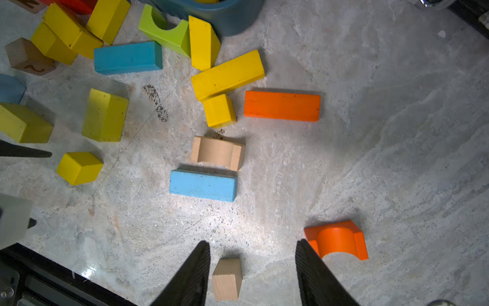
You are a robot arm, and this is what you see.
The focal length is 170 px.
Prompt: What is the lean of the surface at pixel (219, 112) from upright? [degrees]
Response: 89

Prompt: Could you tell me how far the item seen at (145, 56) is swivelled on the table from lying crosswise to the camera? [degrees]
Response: 2

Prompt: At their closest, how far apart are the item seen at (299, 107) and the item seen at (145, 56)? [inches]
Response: 5

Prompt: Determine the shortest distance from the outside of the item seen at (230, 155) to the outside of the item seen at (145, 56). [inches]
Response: 4

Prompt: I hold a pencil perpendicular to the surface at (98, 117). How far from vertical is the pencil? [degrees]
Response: 3

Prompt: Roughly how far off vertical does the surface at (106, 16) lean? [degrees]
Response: 87

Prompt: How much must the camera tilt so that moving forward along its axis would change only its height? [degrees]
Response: 7

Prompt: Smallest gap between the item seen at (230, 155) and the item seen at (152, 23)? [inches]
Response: 4

